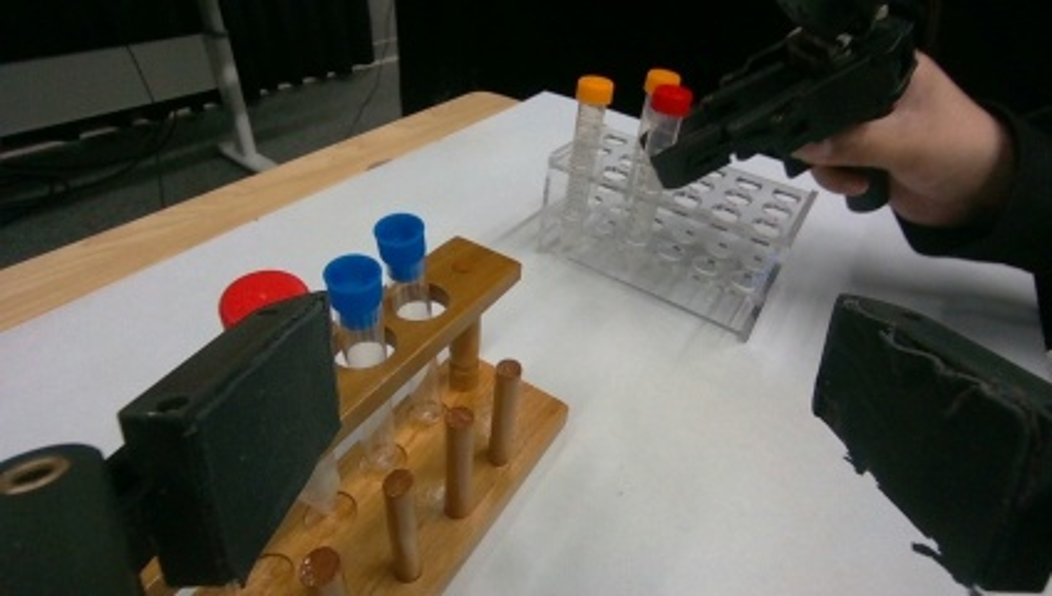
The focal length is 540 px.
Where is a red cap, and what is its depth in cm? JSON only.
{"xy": [261, 289], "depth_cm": 13.1}
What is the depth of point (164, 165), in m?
1.690
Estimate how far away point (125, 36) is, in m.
1.671
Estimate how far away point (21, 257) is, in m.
1.301
